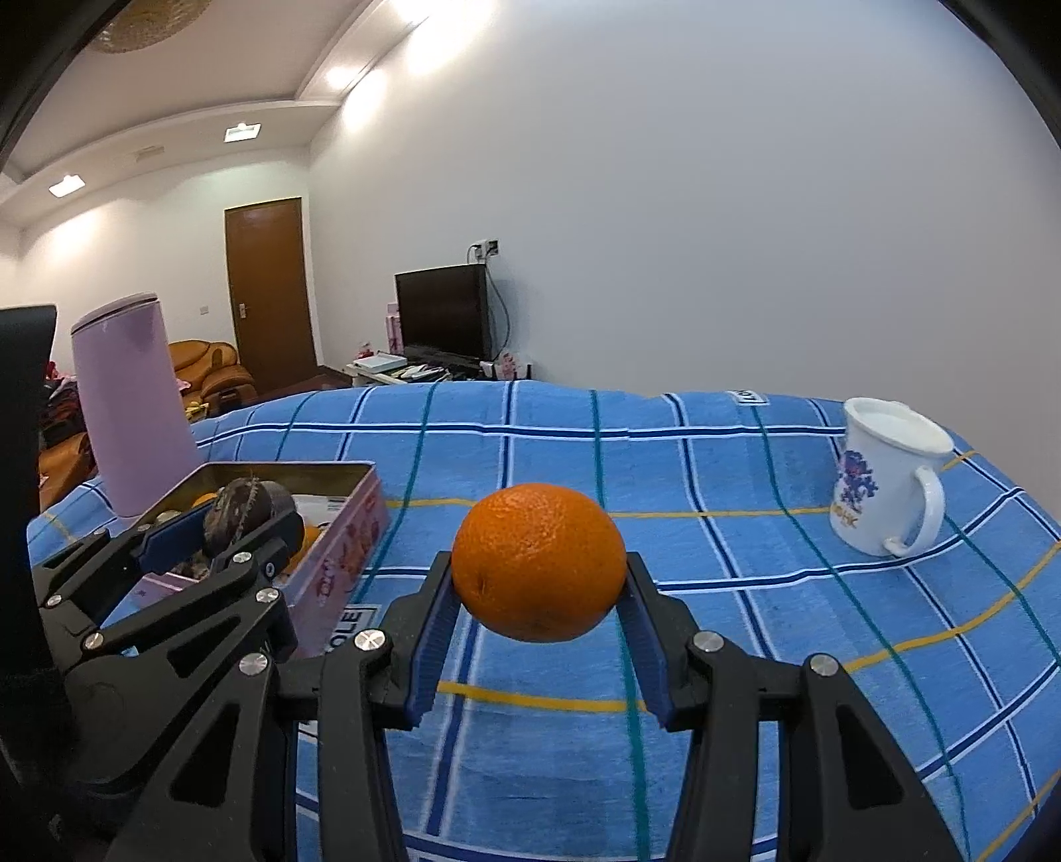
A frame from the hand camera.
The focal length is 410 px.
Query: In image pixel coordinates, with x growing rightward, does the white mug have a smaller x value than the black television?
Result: no
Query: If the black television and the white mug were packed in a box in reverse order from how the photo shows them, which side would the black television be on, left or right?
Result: right
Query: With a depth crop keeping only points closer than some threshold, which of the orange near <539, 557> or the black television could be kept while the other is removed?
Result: the orange
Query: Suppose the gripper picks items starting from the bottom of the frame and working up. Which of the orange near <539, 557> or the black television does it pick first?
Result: the orange
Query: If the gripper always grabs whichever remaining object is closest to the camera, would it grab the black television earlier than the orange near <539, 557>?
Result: no
